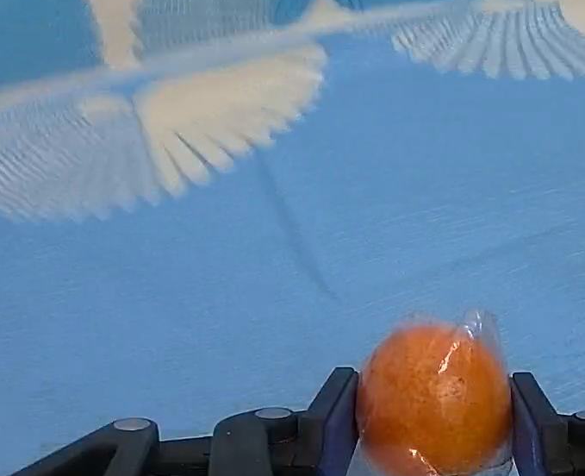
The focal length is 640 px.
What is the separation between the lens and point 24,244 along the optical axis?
33.0 cm

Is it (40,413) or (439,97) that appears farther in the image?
(439,97)

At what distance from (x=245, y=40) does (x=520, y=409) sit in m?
0.402

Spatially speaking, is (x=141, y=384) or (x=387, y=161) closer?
(x=141, y=384)

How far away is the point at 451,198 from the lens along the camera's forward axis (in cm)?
29.5

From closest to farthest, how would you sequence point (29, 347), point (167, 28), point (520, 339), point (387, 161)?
point (520, 339)
point (29, 347)
point (387, 161)
point (167, 28)

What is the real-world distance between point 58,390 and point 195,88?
0.796 feet

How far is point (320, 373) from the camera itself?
23.1cm

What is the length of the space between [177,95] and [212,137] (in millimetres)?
70

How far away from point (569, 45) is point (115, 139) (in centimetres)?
30.8

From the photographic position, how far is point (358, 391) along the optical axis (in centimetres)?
12.5

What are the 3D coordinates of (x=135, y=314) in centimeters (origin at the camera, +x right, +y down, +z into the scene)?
(-6.9, 3.2, 27.3)

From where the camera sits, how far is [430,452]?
0.370ft

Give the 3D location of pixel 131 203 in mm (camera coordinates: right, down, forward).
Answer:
(-87, -18, 339)

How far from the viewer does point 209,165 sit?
35.2 cm

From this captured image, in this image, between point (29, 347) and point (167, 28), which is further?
point (167, 28)

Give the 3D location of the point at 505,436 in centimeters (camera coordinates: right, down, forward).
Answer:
(4.0, 3.9, 11.6)

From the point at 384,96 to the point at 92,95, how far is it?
0.697ft

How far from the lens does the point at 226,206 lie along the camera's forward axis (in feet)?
1.051

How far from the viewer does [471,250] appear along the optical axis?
26.5cm

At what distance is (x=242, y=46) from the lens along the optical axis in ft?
1.511

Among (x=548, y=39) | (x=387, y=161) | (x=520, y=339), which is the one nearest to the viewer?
(x=520, y=339)

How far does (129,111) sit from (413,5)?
9.20 inches
